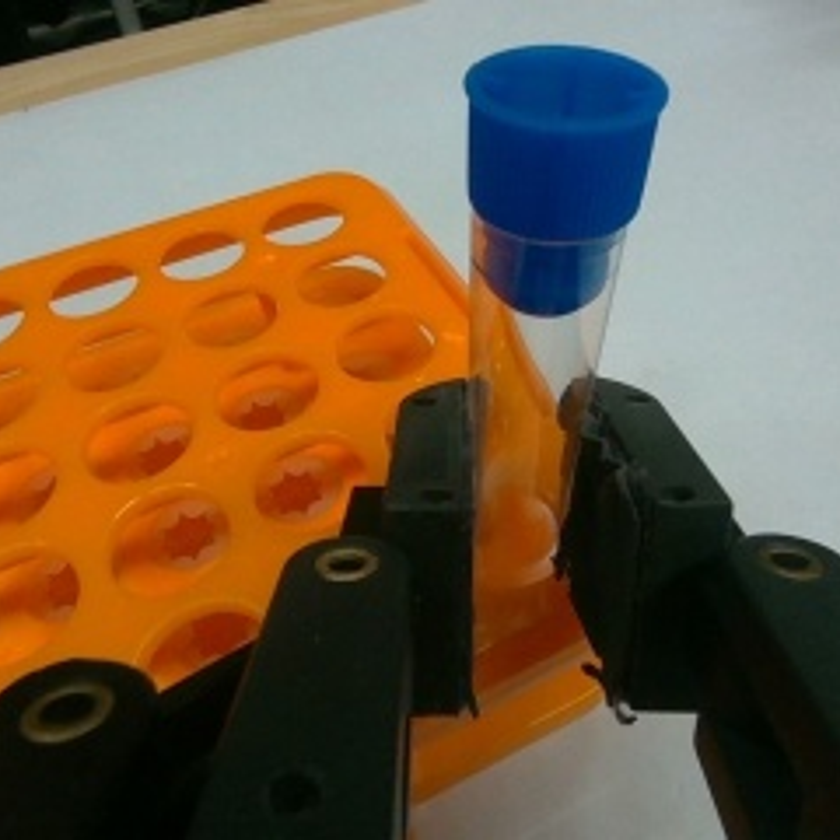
[INFO] depth to the blue cap (cm): 5.5
[INFO] the blue cap aperture needed (cm): 1.2
